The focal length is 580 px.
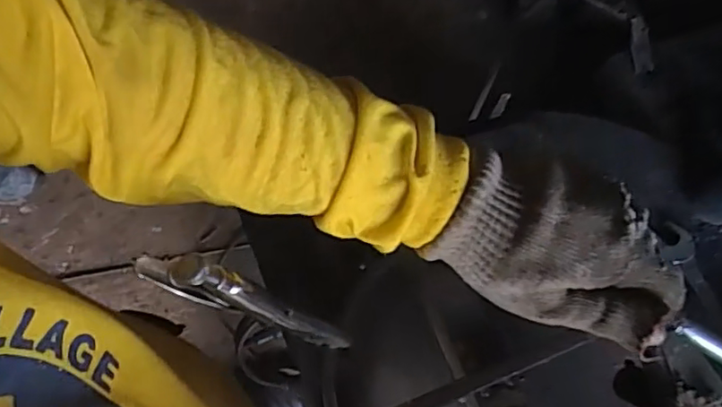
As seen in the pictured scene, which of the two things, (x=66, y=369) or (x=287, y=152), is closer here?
(x=66, y=369)

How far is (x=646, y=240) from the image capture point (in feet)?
1.004

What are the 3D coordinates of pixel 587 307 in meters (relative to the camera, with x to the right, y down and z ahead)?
(0.116, 0.054, 0.299)

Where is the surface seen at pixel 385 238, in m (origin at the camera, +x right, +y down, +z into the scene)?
(0.013, 0.018, 0.304)

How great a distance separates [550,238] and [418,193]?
2.87 inches

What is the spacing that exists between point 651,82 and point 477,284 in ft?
1.185

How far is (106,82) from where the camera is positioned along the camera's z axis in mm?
240

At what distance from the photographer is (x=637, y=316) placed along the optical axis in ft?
0.973

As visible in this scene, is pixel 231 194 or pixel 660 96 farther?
pixel 660 96

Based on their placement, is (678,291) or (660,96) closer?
(678,291)

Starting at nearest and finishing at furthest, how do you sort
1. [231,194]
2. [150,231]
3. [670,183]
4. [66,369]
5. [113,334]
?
[66,369] < [113,334] < [231,194] < [670,183] < [150,231]

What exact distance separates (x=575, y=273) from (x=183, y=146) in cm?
20.2

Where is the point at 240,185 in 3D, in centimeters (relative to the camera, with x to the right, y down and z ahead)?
(-5.9, -0.9, 28.5)

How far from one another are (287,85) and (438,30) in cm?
142.3

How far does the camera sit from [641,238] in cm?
30.3

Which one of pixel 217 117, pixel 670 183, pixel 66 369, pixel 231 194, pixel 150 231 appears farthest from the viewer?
pixel 150 231

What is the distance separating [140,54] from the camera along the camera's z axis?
0.243m

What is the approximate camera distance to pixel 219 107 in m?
0.264

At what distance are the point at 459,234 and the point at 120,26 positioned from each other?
0.614ft

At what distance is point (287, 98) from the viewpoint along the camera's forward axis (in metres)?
0.278

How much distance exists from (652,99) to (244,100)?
0.446 m

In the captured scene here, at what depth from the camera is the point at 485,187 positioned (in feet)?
0.992

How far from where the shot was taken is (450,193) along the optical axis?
302 mm
